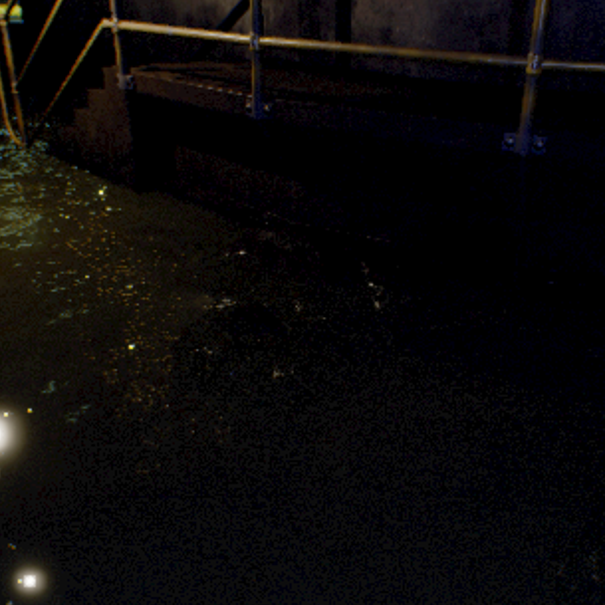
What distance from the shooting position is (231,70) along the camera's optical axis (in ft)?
13.4

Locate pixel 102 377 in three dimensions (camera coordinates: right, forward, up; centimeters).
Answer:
(-80, 270, -30)

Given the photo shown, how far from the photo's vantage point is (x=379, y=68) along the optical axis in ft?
13.7

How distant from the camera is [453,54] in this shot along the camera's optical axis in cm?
250

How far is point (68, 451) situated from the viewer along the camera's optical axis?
2.29 metres

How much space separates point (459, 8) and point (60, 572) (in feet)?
11.5

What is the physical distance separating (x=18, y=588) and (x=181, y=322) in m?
1.49

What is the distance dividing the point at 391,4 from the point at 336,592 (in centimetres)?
352

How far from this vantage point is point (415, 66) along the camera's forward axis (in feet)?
13.0

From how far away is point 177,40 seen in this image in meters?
5.81

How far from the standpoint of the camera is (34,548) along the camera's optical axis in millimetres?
1919

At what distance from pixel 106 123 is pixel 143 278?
132 cm

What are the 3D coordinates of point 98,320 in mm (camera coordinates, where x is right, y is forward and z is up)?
(-952, 3148, -72)

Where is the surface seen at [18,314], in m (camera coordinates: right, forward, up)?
(-1.34, 3.21, -0.04)

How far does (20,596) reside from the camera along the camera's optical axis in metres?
1.78

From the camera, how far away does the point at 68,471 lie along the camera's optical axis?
7.23ft
